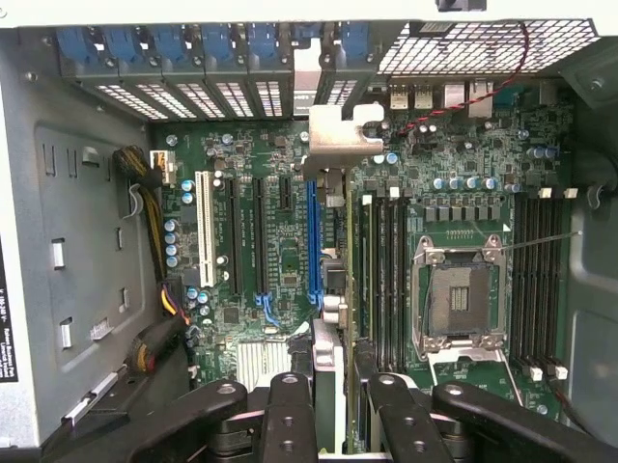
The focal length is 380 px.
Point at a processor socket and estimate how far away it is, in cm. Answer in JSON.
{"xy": [459, 288], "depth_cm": 30.3}
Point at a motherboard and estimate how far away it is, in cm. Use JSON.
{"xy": [252, 164], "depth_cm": 28.9}
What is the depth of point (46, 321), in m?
0.163
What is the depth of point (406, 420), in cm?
8.7
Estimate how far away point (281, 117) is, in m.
0.280
